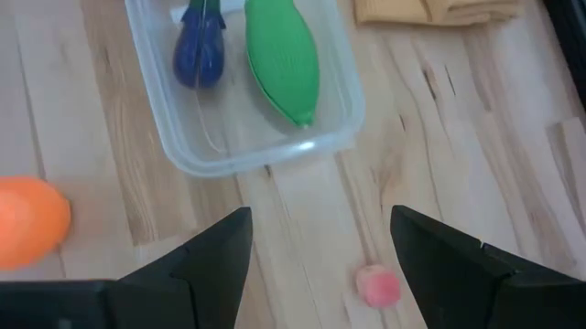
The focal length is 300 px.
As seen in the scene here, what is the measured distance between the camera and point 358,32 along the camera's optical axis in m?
0.250

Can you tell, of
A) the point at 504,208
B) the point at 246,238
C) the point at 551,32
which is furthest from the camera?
the point at 551,32

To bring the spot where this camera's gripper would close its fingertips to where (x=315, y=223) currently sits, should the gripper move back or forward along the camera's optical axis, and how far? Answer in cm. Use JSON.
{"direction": "forward", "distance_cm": 11.3}

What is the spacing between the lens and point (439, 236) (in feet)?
0.255

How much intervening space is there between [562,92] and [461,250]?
0.307 metres

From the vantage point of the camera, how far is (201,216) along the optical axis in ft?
0.689

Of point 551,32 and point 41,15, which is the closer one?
point 41,15

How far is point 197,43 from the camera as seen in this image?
0.190 metres

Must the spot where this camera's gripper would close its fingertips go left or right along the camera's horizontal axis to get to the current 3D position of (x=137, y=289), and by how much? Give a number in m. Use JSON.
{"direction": "left", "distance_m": 0.033}

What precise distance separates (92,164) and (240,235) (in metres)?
0.171

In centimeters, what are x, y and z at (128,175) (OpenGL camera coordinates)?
(-11.5, -0.6, -20.6)

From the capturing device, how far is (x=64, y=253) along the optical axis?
0.634 ft

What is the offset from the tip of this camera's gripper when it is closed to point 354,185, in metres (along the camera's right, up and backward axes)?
(0.036, 0.004, -0.122)

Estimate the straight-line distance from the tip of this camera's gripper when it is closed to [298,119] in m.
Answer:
0.107

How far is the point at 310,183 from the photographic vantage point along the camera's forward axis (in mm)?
226

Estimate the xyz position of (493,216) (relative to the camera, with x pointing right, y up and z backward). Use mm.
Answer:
(166, -41, -246)

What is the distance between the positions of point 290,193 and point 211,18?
13.3 centimetres

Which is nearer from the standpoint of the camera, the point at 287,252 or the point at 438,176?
the point at 287,252

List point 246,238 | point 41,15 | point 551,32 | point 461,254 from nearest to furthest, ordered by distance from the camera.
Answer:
point 461,254 < point 246,238 < point 41,15 < point 551,32

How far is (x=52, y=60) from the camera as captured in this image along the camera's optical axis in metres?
0.208

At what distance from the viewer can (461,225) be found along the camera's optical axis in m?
0.241

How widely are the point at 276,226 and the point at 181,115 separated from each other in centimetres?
10.6

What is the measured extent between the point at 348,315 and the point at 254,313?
6.9 centimetres

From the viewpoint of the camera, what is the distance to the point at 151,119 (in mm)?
213

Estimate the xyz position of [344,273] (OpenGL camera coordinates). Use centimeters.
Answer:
(3.7, -7.9, -22.1)

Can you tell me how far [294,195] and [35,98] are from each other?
0.631 feet

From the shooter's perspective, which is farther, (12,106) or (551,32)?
(551,32)
